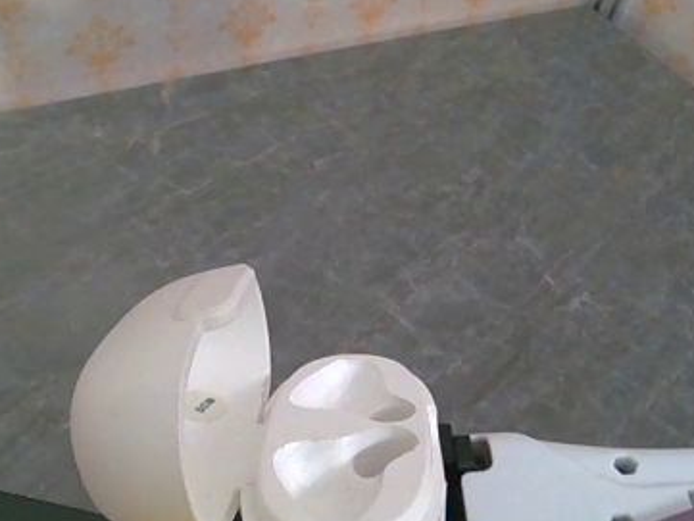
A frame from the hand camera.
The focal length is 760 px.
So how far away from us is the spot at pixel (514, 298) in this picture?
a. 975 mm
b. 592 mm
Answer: b. 592 mm
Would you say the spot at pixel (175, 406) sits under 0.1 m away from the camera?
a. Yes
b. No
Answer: a. Yes
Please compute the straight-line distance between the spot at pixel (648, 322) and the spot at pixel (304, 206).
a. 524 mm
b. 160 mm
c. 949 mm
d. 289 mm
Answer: d. 289 mm
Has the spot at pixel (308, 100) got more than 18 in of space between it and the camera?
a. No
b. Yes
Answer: b. Yes
